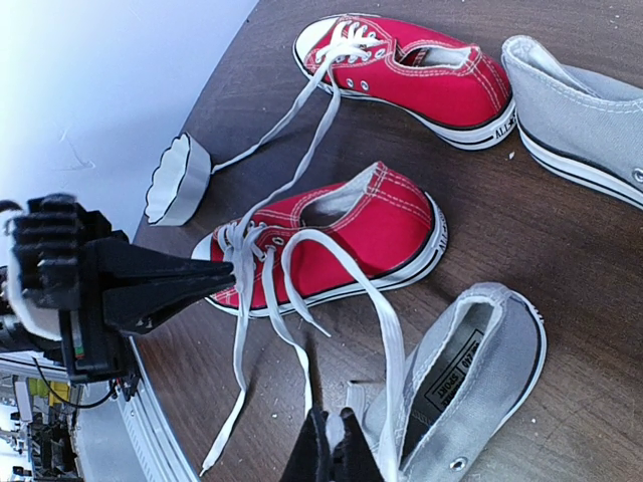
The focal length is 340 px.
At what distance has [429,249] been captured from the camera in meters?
0.19

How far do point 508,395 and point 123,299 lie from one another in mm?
195

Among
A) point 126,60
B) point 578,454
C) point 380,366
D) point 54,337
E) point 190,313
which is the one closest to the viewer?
point 578,454

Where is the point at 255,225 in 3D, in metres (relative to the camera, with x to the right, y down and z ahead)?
(-0.053, -0.010, 0.250)

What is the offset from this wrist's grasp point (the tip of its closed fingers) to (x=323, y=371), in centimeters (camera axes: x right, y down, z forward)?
(-0.4, 4.4, 14.9)

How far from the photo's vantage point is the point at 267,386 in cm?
27.2

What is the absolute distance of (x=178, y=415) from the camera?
352 millimetres

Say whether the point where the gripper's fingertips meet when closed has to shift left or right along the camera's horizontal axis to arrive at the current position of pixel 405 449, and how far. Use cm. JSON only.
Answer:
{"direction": "right", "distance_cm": 3.4}

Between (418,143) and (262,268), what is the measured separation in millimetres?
150

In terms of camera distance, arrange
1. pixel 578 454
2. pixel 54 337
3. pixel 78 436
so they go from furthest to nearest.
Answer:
pixel 78 436 → pixel 54 337 → pixel 578 454

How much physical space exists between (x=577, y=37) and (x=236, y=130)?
0.40 meters

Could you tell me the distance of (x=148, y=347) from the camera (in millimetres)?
444

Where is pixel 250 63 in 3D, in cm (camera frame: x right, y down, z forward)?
(-12.0, -27.6, 48.2)

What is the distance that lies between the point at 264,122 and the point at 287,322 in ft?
0.80

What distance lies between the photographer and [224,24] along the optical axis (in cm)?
59.1

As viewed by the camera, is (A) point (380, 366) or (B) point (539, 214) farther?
(A) point (380, 366)

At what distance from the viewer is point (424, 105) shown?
19.9 cm

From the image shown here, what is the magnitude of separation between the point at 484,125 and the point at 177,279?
19.9 centimetres

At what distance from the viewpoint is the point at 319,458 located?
0.215 feet

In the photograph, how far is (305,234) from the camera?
0.22m

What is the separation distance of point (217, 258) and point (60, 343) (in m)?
0.16

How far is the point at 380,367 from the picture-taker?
0.21 meters

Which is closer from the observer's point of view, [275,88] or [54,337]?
[54,337]

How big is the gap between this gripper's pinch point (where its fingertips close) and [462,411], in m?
0.07

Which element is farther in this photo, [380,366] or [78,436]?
[78,436]

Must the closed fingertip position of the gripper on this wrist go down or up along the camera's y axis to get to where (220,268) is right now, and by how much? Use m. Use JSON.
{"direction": "up", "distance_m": 0.037}

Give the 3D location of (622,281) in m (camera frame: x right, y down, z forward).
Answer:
(0.157, 0.023, 0.132)
